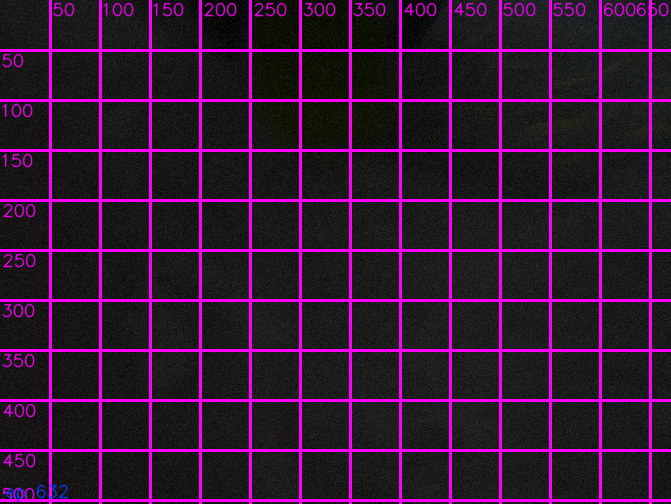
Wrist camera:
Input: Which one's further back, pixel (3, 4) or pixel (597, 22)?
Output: Pixel (3, 4).
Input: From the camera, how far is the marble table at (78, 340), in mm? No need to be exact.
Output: 118 mm.
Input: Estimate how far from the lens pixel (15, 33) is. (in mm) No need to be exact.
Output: 128 mm.
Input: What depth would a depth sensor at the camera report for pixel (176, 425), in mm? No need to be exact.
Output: 112 mm.
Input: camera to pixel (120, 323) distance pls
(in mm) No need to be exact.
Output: 116 mm.
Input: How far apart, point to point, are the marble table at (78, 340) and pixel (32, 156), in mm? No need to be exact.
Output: 63 mm.
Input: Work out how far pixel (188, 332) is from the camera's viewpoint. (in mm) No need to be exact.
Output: 113 mm.
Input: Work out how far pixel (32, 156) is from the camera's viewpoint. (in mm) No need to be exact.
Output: 124 mm.
